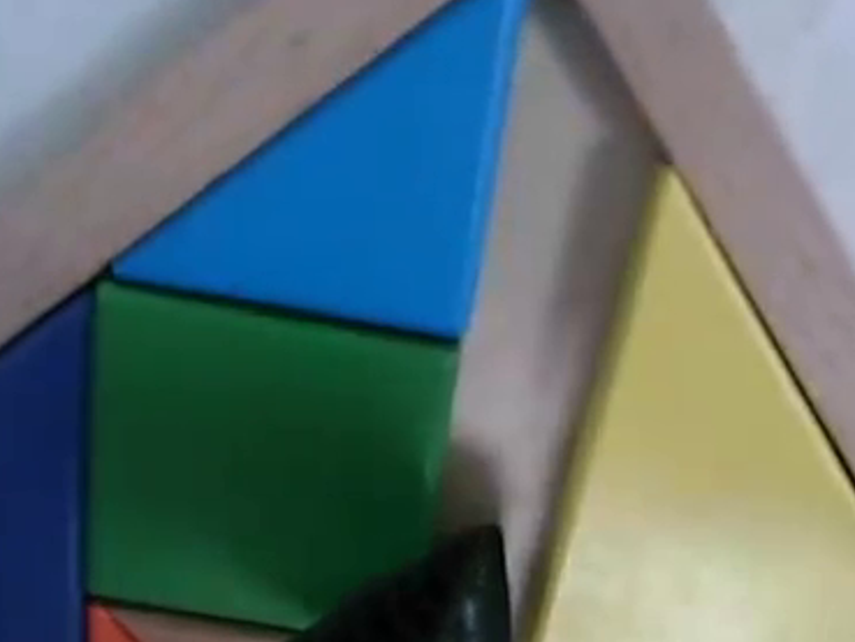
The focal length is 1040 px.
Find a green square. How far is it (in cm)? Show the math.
Location: (272, 446)
Endpoints: (94, 438), (434, 495)
Span in the image = √((434 − 94)² + (495 − 438)²) = 345 px
Real span ≈ 3.6 cm
Depth = focal length × real span ÷ span in the image = 1040 × 3.6 ÷ 345 = 10.9 cm
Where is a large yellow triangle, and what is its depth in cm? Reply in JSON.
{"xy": [735, 633], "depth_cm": 11.9}
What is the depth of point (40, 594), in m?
0.116
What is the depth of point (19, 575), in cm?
11.5
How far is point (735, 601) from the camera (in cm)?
11.7
